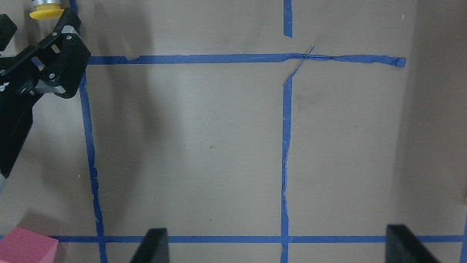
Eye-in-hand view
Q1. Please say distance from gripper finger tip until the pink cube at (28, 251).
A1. 41.0 cm

